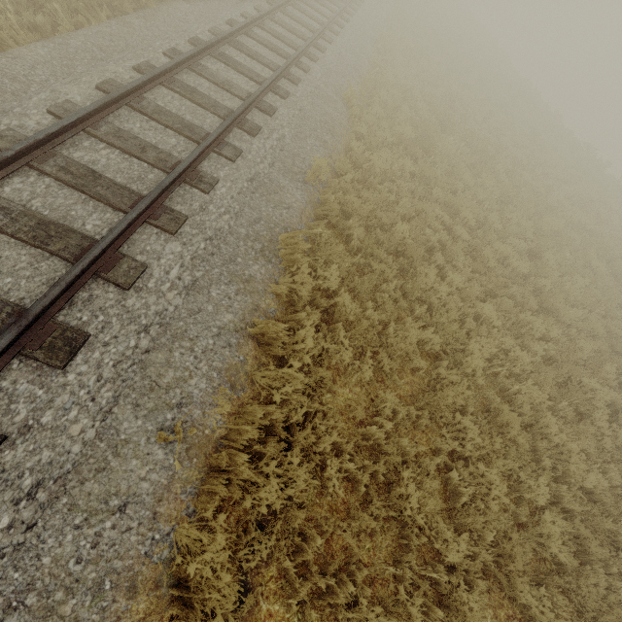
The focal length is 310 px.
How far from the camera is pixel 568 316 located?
26.5 feet

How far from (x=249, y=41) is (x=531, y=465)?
11946 millimetres

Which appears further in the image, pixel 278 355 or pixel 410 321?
pixel 410 321

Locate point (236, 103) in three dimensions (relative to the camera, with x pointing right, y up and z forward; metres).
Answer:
(-1.60, 4.47, 6.71)

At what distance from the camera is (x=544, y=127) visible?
2023cm

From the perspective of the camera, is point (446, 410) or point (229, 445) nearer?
point (229, 445)

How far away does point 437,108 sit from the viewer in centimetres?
1255

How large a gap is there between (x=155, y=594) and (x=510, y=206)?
13.2 m

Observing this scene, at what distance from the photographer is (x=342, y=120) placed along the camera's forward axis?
8875mm

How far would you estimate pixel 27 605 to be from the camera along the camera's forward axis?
237 cm

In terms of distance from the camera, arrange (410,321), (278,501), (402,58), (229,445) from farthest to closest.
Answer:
(402,58) → (410,321) → (229,445) → (278,501)

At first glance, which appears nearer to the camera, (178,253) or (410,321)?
(178,253)

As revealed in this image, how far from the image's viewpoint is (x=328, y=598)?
3418 mm

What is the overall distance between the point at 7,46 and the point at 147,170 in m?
3.82

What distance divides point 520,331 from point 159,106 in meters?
9.12

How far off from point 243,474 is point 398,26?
75.5ft

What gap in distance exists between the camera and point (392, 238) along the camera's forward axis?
6977 mm

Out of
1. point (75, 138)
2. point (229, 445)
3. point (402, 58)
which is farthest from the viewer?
point (402, 58)

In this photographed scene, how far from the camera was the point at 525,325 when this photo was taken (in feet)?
25.2

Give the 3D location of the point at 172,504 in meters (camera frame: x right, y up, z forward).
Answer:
(-1.37, -1.92, 3.08)

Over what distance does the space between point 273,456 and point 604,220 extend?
17657mm

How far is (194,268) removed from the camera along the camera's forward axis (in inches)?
172
